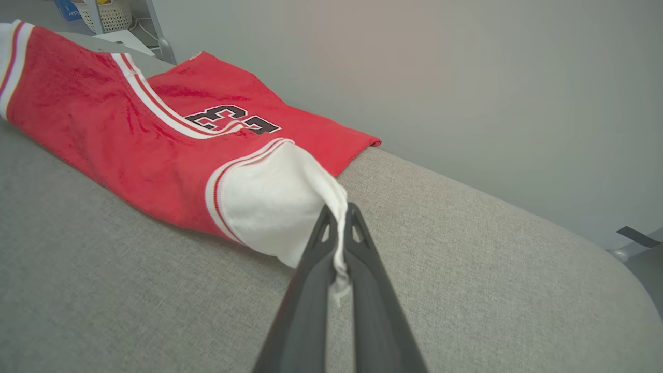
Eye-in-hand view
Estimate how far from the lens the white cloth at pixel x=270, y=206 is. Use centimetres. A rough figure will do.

~13 cm

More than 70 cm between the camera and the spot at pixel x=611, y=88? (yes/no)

no

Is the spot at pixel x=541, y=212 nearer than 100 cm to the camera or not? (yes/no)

yes

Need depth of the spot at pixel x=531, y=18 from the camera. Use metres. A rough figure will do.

~0.30 m

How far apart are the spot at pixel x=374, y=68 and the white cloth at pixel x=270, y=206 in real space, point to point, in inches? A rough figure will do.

~16 in

